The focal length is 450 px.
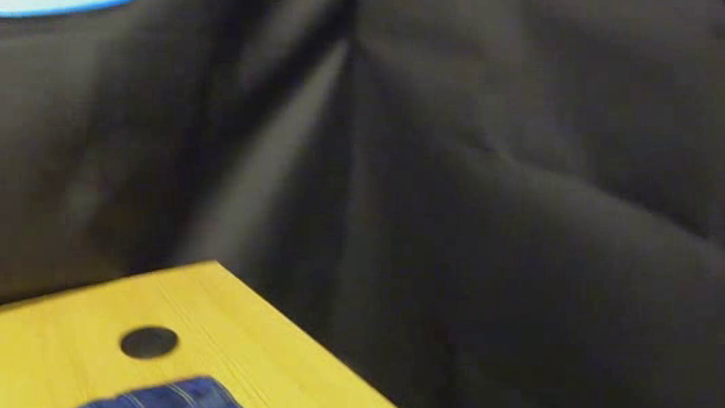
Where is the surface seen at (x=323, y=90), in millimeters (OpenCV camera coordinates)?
(-47, -202, 663)

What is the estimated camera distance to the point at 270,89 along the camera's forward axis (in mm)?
587

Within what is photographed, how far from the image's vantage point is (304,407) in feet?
0.950

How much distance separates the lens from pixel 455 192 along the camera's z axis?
65.8 centimetres

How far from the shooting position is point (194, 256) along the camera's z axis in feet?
1.800

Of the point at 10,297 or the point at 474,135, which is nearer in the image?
the point at 10,297

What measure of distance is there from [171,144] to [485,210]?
0.440 m

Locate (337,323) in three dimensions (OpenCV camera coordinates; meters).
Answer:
(-0.043, 0.249, 0.783)

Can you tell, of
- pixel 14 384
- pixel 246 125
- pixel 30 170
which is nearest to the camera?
pixel 14 384

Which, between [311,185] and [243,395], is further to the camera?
[311,185]

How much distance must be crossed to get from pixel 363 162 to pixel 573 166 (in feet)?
1.100

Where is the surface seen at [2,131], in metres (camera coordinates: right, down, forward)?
(-0.298, -0.100, 0.285)

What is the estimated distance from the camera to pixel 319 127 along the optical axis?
66.8 cm

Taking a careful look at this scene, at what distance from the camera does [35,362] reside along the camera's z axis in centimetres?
25.9

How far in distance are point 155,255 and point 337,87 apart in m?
0.406

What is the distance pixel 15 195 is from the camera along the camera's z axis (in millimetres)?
318

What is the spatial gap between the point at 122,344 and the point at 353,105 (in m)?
0.540

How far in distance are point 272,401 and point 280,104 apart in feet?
1.537

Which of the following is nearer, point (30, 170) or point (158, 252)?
point (30, 170)

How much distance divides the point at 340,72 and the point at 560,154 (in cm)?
35.3

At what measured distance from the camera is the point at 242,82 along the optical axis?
0.540m

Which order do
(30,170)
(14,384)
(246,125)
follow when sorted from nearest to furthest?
(14,384)
(30,170)
(246,125)

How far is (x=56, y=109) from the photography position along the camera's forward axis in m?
0.326
